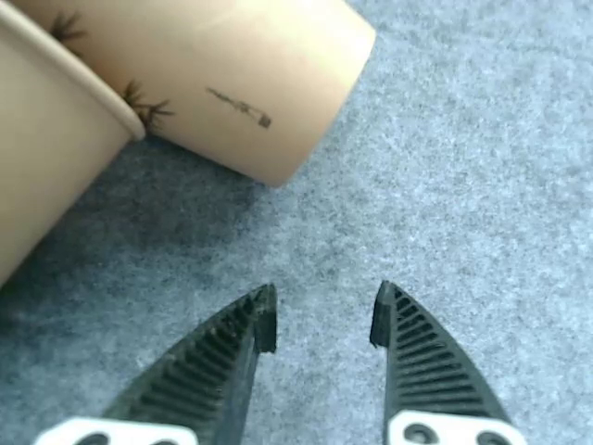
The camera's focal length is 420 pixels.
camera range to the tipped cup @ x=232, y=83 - 10cm
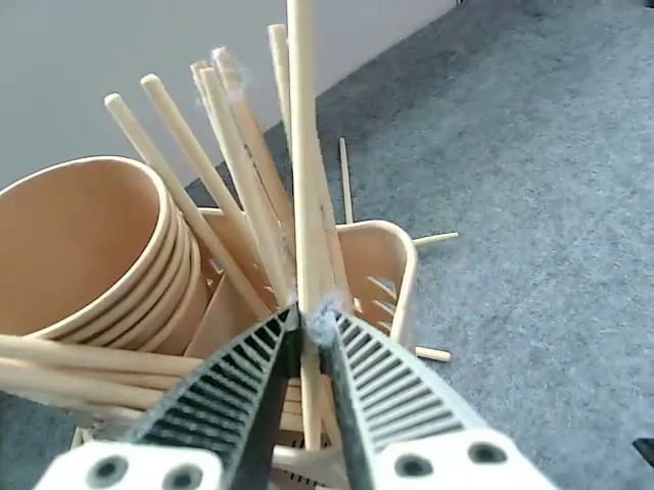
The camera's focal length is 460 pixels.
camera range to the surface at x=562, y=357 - 27cm
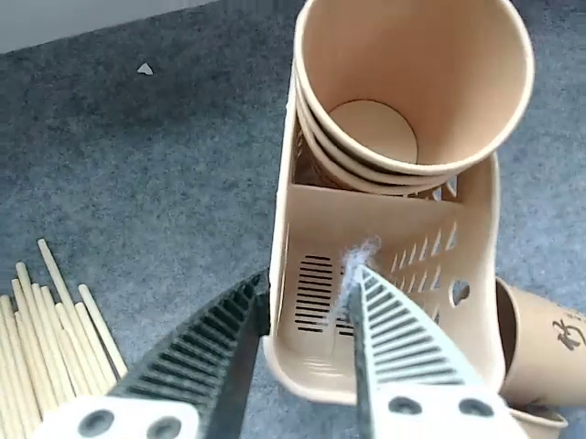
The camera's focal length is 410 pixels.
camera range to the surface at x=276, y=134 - 31cm
